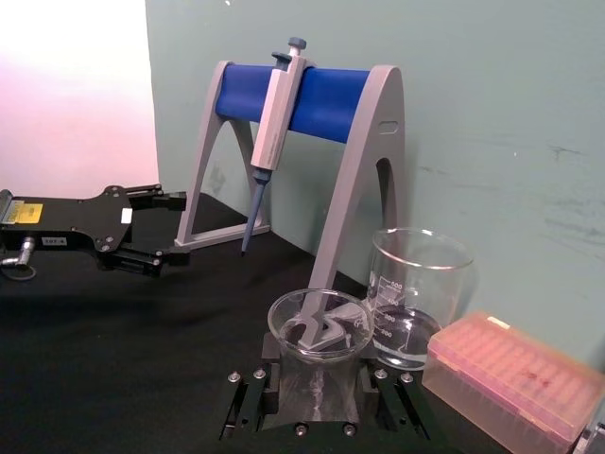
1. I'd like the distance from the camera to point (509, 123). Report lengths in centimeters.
About 33.4 centimetres
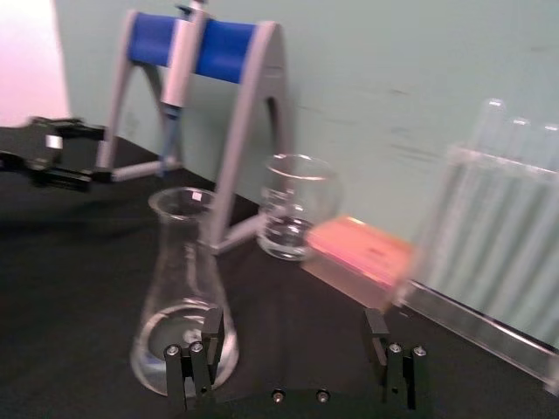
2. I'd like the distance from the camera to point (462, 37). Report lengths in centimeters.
About 34.0 centimetres
